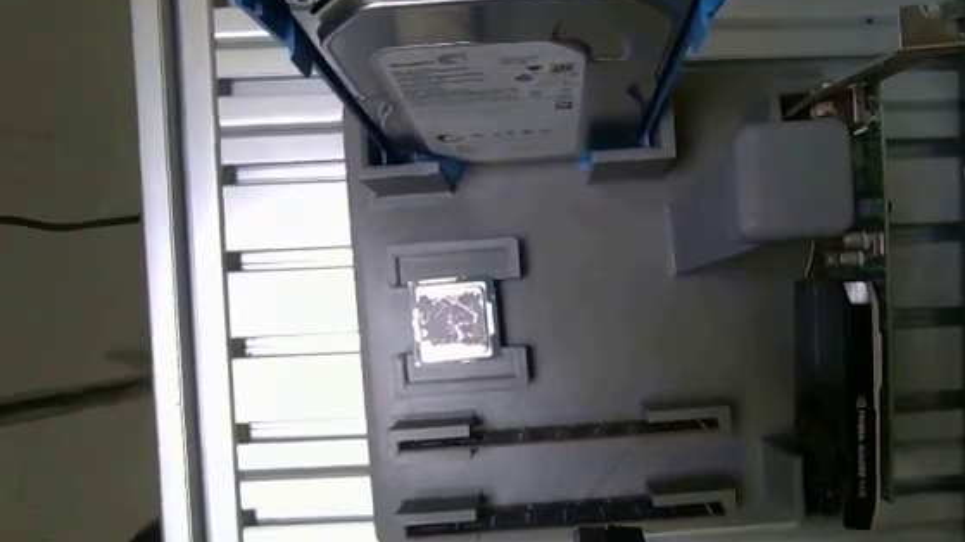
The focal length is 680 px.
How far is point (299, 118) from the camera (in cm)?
30.9
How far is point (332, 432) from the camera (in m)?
0.314
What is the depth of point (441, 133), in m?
0.252
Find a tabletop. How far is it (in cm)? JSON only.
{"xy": [285, 371], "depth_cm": 31.3}
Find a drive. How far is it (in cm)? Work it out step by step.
Pixel: (503, 68)
Edges: (340, 77), (680, 36)
Span in the image = sqrt((680 - 340)**2 + (77 - 36)**2) = 342 px
Actual span ~ 9.7 cm
Depth = focal length * actual span / span in the image = 680 * 9.7 / 342 = 19.3 cm
